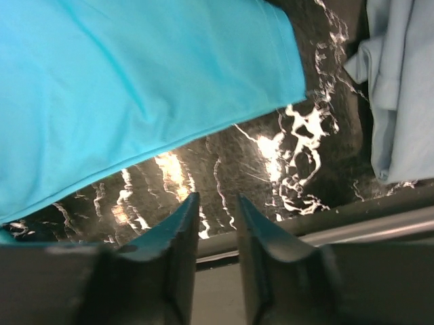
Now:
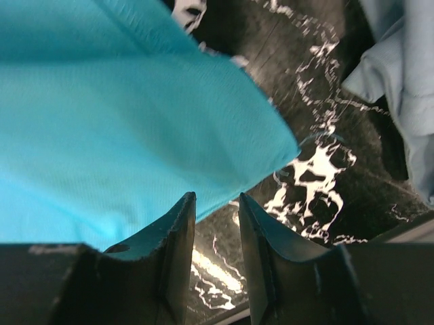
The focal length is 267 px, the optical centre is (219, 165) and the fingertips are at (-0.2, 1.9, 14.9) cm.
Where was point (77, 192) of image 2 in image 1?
[147, 73]
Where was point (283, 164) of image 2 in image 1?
[291, 101]
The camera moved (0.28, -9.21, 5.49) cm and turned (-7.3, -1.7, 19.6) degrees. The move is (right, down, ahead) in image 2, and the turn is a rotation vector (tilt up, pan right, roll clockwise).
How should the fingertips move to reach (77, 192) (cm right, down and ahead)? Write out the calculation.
In image 1: (147, 73)
Lens distortion: small
Corrected for the turn = (147, 73) rotated by (7.3, 1.7, -19.6) degrees = (119, 65)
Parallax in y = 65 − 192 = -127 px
Pixels from centre = 65 − 165 = -100 px
Depth = (focal length × move down − pixels from centre × move ahead) / parallax = (267 × (-9.21) − (-100) × 5.49) / (-127) = (-2459.07 − (-549)) / (-127) = -1910.07 / (-127) = 15.0 cm
Right of the camera = (x − centre x) × depth / focal length = (77 − 219) × 15.0 / 267 = -8.0 cm
Down from the camera = (y − centre y) × depth / focal length = (192 − 165) × 15.0 / 267 = 1.5 cm
Offset = (right, down, depth) − fingertips = (-8.0, 1.5, 15.0) − (-0.2, 1.9, 14.9) = (-7.8, -0.4, 0.1) cm
Between the fingers? no
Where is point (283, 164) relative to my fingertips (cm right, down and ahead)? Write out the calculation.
In image 1: (291, 101)
Lens distortion: small
Corrected for the turn = (291, 101) rotated by (7.3, 1.7, -19.6) degrees = (270, 40)
Parallax in y = 40 − 164 = -124 px
Pixels from centre = 40 − 165 = -125 px
Depth = (focal length × move down − pixels from centre × move ahead) / parallax = (267 × (-9.21) − (-125) × 5.49) / (-124) = (-2459.07 − (-686.25)) / (-124) = -1772.82 / (-124) = 14.3 cm
Right of the camera = (x − centre x) × depth / focal length = (283 − 219) × 14.3 / 267 = 3.4 cm
Down from the camera = (y − centre y) × depth / focal length = (164 − 165) × 14.3 / 267 = -0.1 cm
Offset = (right, down, depth) − fingertips = (3.4, -0.1, 14.3) − (-0.2, 1.9, 14.9) = (3.6, -2.0, -0.6) cm
Between the fingers? maybe
